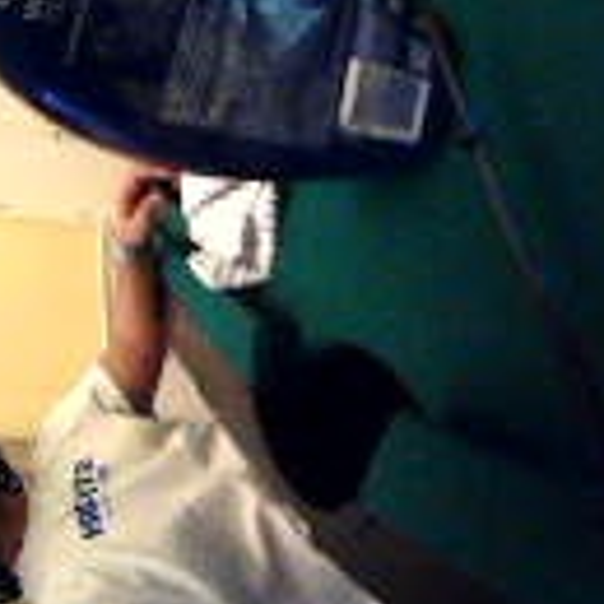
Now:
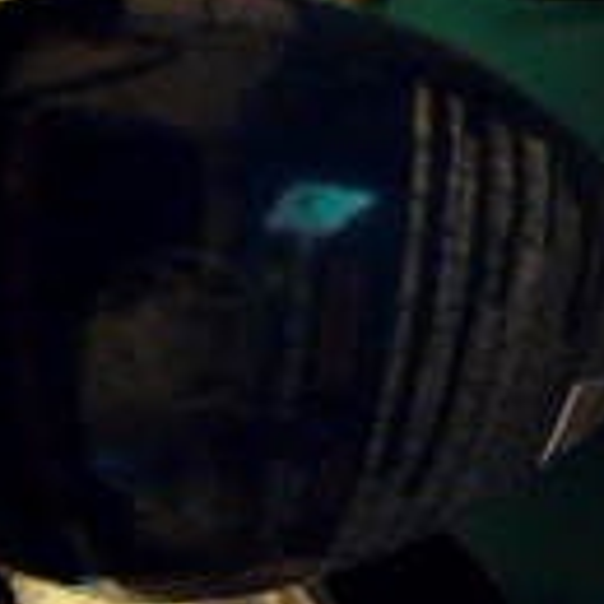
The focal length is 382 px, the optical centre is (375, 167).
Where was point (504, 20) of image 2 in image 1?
out of view
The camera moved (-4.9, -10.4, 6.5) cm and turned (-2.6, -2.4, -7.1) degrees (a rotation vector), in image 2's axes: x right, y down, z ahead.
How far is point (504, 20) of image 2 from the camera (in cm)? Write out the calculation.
In image 1: out of view, so can't triangulate
Depth by eye ≈ 19.0 cm
